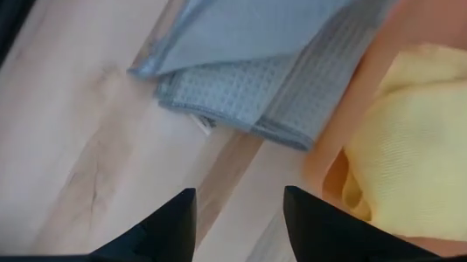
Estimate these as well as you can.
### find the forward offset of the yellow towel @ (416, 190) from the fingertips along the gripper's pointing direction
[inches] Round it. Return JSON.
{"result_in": 3}

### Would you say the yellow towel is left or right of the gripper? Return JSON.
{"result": "right"}

